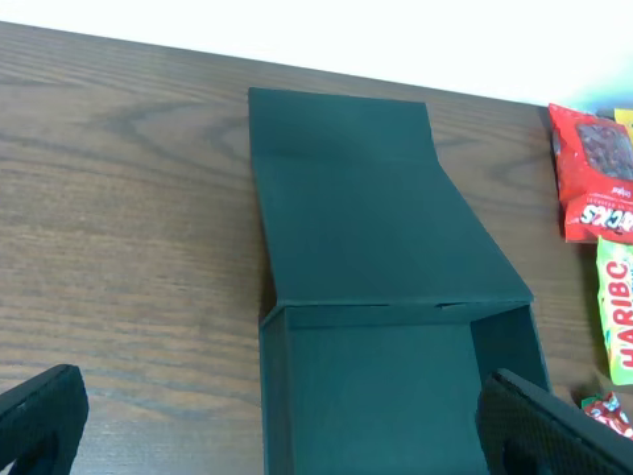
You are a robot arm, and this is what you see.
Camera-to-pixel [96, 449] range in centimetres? 28.9 centimeters
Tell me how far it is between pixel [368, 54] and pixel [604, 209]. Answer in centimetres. 30.3 centimeters
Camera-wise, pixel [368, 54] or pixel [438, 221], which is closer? pixel [438, 221]
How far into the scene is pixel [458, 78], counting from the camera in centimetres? 52.4 centimeters
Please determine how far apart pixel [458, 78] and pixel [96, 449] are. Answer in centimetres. 52.4 centimeters
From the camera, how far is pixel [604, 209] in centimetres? 48.1 centimeters
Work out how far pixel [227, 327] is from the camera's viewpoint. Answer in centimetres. 34.6 centimeters
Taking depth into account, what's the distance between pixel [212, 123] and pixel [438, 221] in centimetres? 23.0 centimeters
